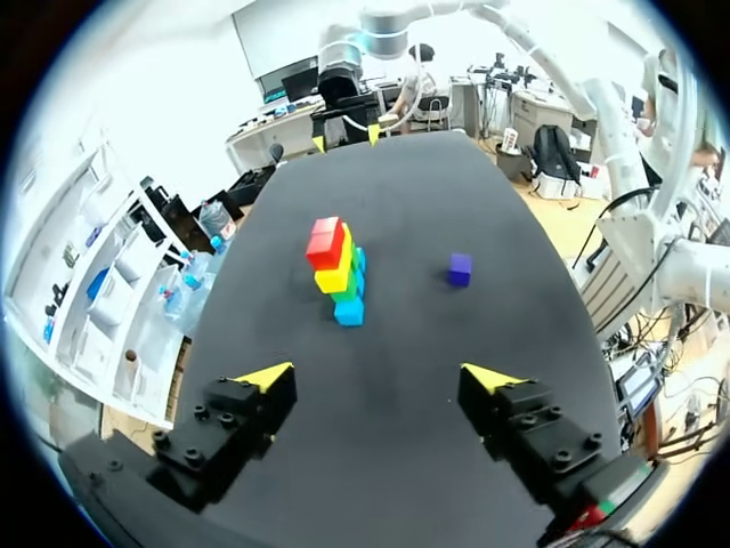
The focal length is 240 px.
Q1. Report the depth value at pixel (465, 125). Roughly is fine. Answer in a sentence.
A1. From the lens, pixel (465, 125) is about 2476 millimeters away.

Q2. Pixel (362, 151) nearer to the lens than pixel (481, 242)? Return a boolean.
A2. false

Q3. Looking at this photo, what's the depth of pixel (505, 403)? Roughly is fine. Answer in a sentence.
A3. Pixel (505, 403) has a depth from the camera of 66 millimeters.

Q4. I want to know how far pixel (224, 337) is from the camera. Roughly is fine. Answer in a sentence.
A4. Along the camera's viewing axis, pixel (224, 337) is 351 millimeters out.

Q5. Find the depth of pixel (412, 246). Roughly is fine. Answer in a sentence.
A5. Pixel (412, 246) has a depth from the camera of 394 millimeters.

Q6. distance from camera to pixel (313, 343)? Roughly is fine. Answer in a sentence.
A6. The depth of pixel (313, 343) is 319 millimeters.

